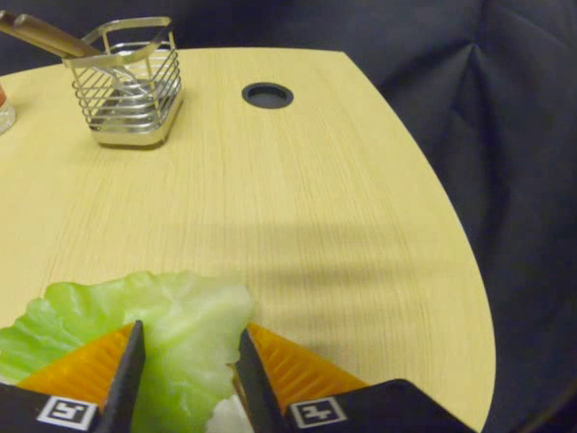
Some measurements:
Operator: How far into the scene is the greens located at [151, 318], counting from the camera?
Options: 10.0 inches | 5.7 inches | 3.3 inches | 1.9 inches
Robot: 5.7 inches
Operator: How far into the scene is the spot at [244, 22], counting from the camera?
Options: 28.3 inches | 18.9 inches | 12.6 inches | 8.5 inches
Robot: 18.9 inches
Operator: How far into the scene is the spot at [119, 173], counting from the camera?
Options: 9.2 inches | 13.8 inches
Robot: 9.2 inches
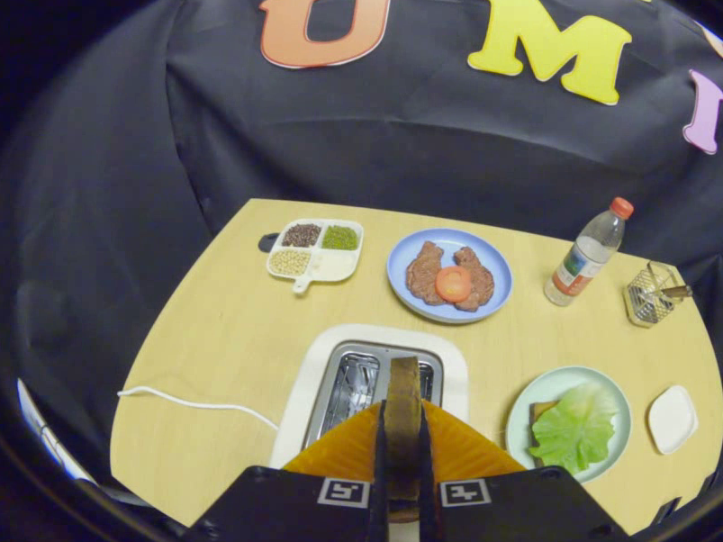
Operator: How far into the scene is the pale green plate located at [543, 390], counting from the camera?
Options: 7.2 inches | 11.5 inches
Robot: 11.5 inches
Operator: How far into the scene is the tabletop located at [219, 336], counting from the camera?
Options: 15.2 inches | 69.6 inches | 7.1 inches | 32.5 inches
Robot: 15.2 inches
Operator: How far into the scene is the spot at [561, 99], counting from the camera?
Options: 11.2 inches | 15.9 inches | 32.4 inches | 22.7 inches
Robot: 15.9 inches
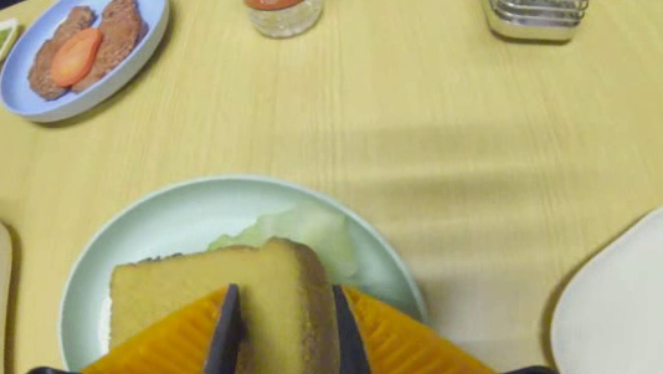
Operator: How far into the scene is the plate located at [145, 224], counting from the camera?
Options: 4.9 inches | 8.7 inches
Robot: 8.7 inches
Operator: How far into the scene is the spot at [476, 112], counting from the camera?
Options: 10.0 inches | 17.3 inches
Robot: 10.0 inches
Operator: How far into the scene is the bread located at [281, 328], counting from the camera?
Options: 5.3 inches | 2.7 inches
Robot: 5.3 inches
